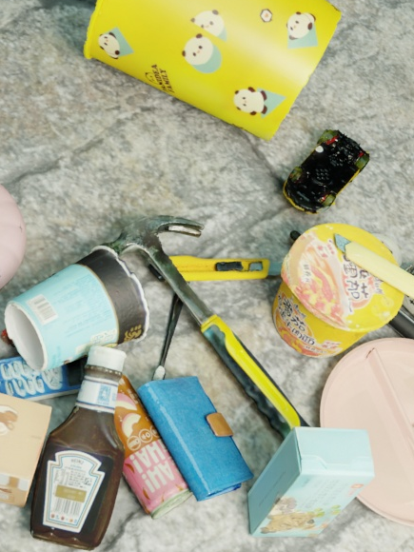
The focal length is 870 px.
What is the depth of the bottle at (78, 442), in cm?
85.8
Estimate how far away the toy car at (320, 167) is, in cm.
113.6
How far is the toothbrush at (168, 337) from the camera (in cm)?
100.1
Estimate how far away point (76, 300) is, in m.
0.85
